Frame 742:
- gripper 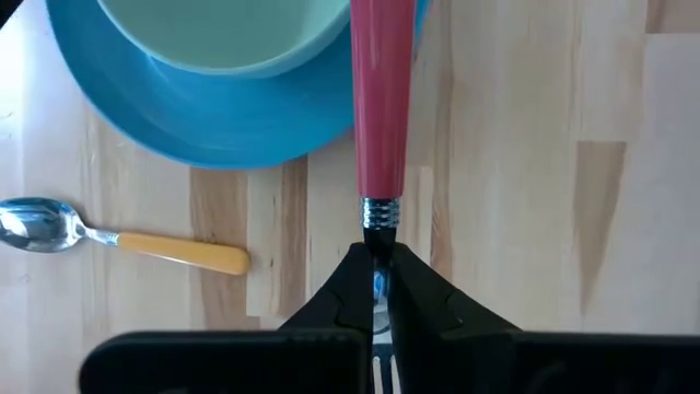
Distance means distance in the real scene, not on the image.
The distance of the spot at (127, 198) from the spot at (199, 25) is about 14.2 centimeters.
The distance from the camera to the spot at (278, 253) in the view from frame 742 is 25.7 centimeters.
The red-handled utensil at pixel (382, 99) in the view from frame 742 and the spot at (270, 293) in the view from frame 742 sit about 20.9 centimeters from each other.
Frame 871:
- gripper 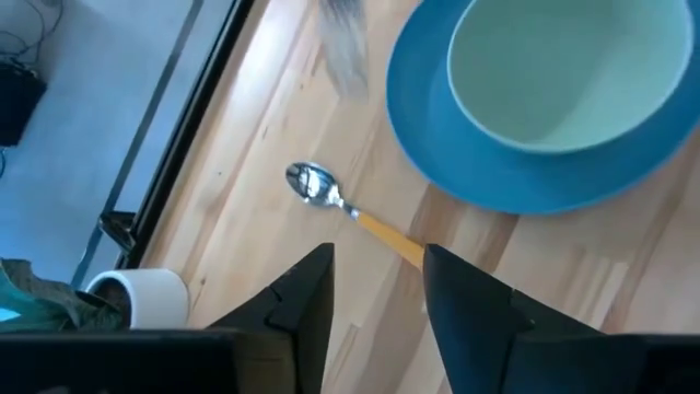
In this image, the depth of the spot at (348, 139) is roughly 39.2 centimeters.
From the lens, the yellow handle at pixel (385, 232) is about 35.5 centimeters away.
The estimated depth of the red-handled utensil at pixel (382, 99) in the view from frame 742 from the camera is 8.3 centimeters.
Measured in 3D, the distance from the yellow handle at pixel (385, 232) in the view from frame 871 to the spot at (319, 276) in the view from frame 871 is 27.8 centimeters.
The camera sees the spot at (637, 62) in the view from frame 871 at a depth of 25.9 centimeters.
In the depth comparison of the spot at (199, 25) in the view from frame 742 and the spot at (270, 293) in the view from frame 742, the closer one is the spot at (199, 25) in the view from frame 742.
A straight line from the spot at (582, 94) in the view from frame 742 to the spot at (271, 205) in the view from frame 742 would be 22.5 centimeters long.
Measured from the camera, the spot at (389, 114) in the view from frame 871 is 34.1 centimeters away.
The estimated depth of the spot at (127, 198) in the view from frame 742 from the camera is 26.5 centimeters.
